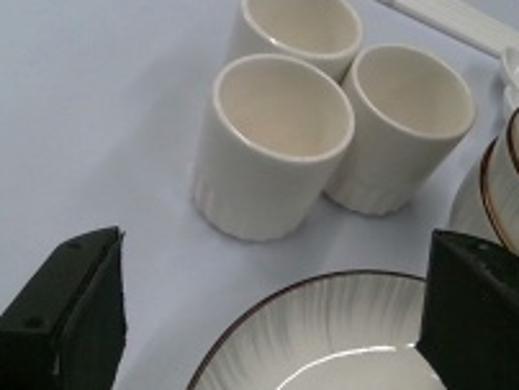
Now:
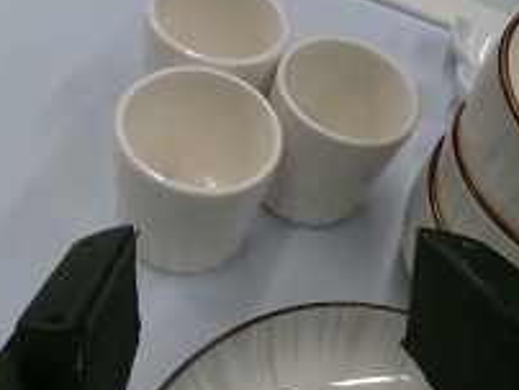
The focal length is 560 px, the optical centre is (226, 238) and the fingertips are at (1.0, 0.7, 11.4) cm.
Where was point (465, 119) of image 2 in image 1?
out of view
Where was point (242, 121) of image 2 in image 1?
[317, 108]
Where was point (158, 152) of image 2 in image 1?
[246, 123]
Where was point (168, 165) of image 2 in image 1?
[253, 134]
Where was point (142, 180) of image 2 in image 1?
[230, 144]
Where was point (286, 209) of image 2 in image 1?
[343, 196]
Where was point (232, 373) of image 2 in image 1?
[294, 322]
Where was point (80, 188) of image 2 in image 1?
[159, 158]
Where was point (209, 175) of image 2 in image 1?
[287, 148]
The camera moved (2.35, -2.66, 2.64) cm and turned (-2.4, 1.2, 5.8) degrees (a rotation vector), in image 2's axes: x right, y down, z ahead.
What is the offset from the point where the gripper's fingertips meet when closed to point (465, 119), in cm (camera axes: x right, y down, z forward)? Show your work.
Match in image 1: out of view, so can't triangulate
Estimated depth ≈ 19.6 cm
Right of the camera = (x − centre x) × depth ÷ focal length = (465 − 226) × 19.6 ÷ 560 = 8.4 cm
Down from the camera = (y − centre y) × depth ÷ focal length = (119 − 238) × 19.6 ÷ 560 = -4.2 cm
From the fingertips = (right, down, depth) − fingertips = (8.4, -4.2, 19.6) − (1.0, 0.7, 11.4) = (7.4, -4.9, 8.2) cm
Between the fingers? no
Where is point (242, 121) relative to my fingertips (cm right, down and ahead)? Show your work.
Match in image 1: (317, 108)
Lens distortion: small
With the camera's turn undone = (317, 108) rotated by (2.4, -1.2, -5.8) degrees = (291, 75)
Shift in x = 291 − 242 = 49 px
Pixels from centre = 291 − 226 = 65 px
Depth = (focal length × move right − pixels from centre × move ahead) ÷ shift = (560 × 2.35 − 65 × 2.64) ÷ 49 = (1316 − 171.6) ÷ 49 = 1144.4 ÷ 49 = 23.4 cm
Right of the camera = (x − centre x) × depth ÷ focal length = (242 − 226) × 23.4 ÷ 560 = 0.7 cm
Down from the camera = (y − centre y) × depth ÷ focal length = (121 − 238) × 23.4 ÷ 560 = -4.9 cm
From the fingertips = (right, down, depth) − fingertips = (0.7, -4.9, 23.4) − (1.0, 0.7, 11.4) = (-0.3, -5.6, 12.0) cm
Between the fingers? no
